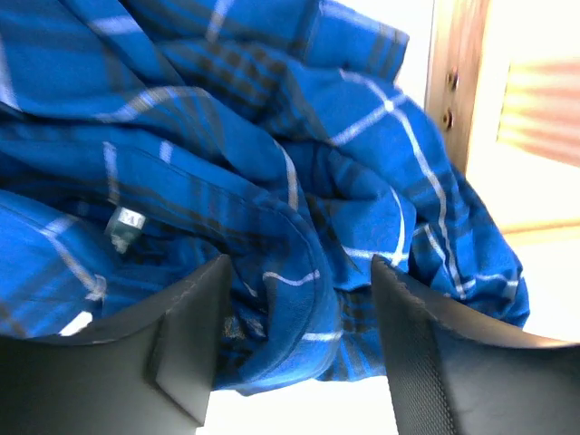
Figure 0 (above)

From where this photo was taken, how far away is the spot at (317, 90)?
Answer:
16.2cm
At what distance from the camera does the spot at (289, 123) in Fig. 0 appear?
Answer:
16.7cm
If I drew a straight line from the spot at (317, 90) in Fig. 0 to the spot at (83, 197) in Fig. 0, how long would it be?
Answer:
12.4cm
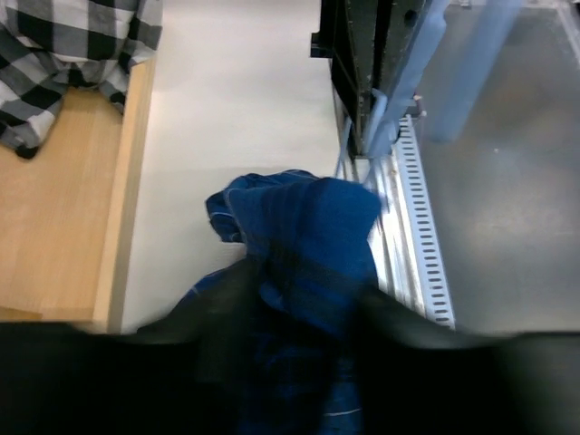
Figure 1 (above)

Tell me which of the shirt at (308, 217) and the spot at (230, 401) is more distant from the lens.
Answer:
the shirt at (308, 217)
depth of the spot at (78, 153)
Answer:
51.1cm
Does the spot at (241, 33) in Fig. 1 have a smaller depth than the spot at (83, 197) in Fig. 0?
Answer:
no
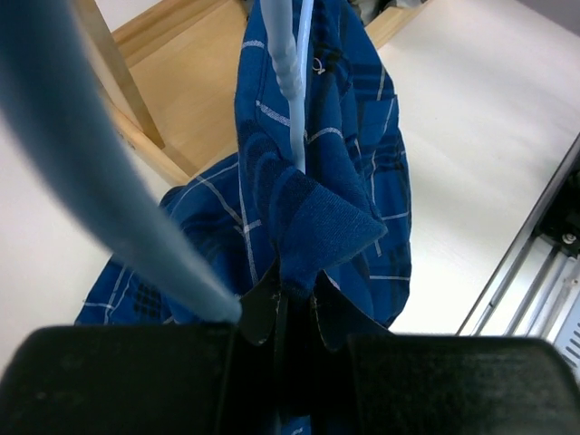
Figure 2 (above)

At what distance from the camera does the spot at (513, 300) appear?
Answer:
40.7cm
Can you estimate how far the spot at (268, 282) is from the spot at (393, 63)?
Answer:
49.8cm
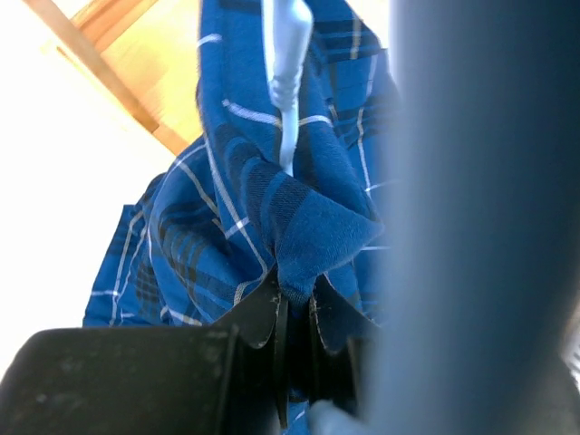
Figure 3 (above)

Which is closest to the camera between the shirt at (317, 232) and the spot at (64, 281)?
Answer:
the shirt at (317, 232)
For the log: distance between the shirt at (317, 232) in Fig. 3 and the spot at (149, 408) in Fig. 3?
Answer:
8.2cm
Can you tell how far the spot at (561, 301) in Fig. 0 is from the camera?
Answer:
30.3cm
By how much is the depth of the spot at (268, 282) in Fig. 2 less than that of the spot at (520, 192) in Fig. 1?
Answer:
46.6cm
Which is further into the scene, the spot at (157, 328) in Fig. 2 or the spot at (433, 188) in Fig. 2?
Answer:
the spot at (433, 188) in Fig. 2
